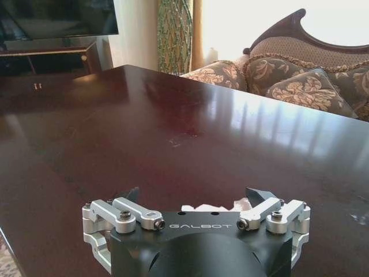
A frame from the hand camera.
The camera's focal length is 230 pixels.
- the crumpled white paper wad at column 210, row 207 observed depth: 22.5cm
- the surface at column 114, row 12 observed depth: 198.8cm
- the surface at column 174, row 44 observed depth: 195.1cm
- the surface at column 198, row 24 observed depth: 240.9cm
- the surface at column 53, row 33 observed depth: 192.4cm
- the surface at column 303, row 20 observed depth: 140.3cm
